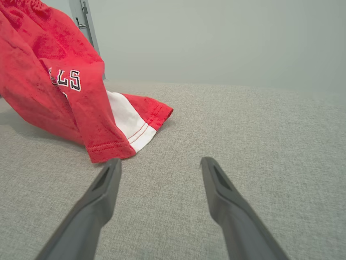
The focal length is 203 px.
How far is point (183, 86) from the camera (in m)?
0.365
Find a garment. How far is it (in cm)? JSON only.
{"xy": [31, 69], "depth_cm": 20.3}
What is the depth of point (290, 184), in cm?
17.0
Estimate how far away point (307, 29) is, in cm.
50.9
